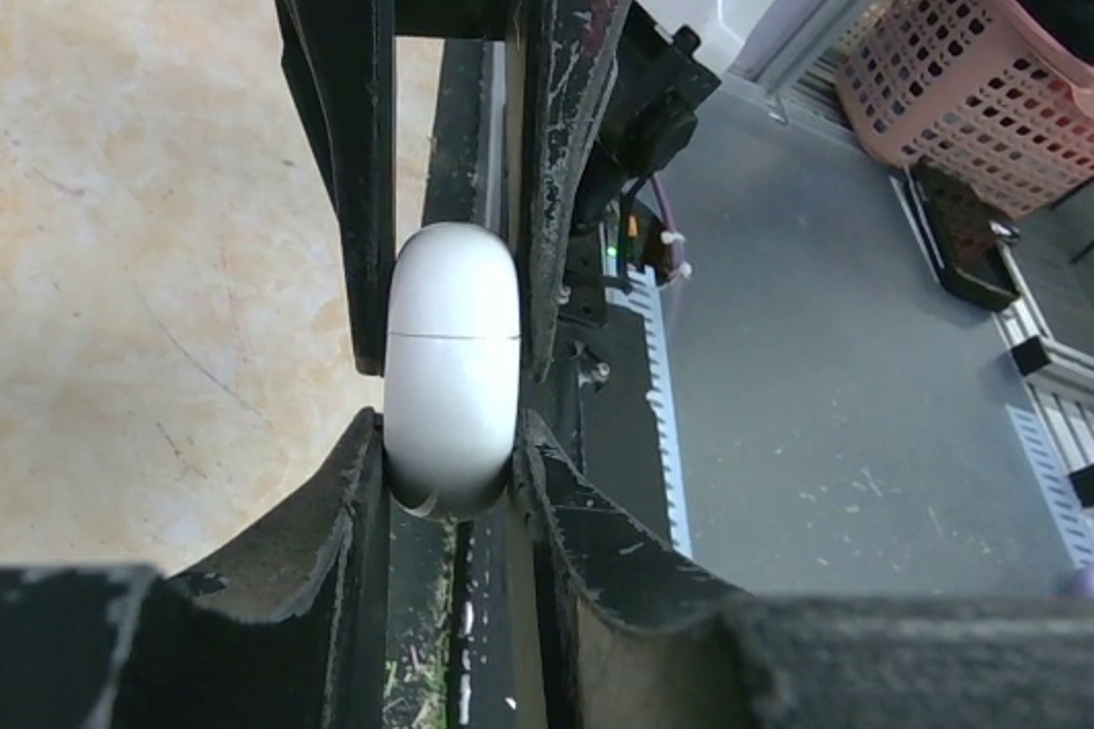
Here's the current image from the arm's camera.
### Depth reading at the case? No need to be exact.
0.12m

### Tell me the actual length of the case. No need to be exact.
0.05m

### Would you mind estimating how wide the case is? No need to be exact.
0.02m

